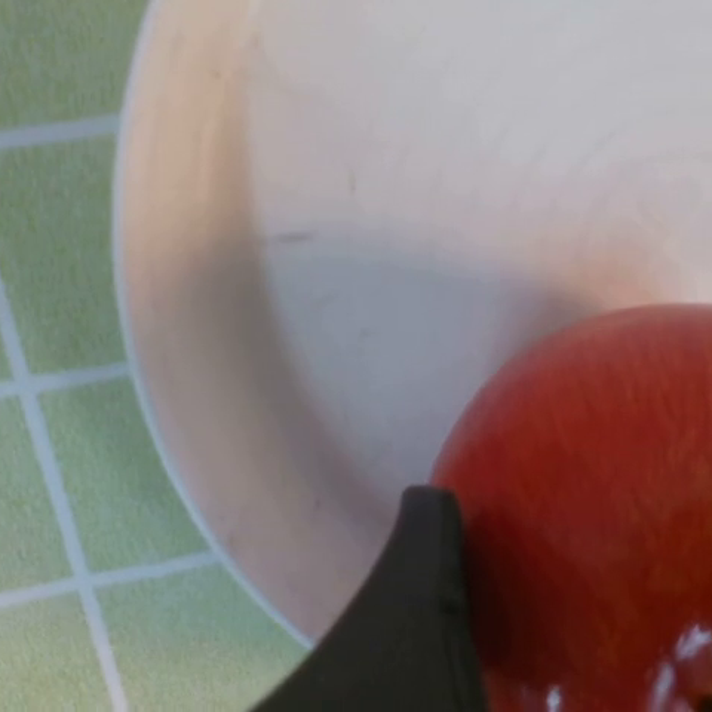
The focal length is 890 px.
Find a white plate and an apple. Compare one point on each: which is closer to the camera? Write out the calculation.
White plate: at (448, 178), depth ≈ 15.2 cm
Apple: at (671, 476), depth ≈ 9.4 cm
Compare the depths: 9.4 < 15.2
Closer to the camera: apple
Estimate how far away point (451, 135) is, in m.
0.149
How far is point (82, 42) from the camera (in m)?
0.137
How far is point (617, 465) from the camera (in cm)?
9.6
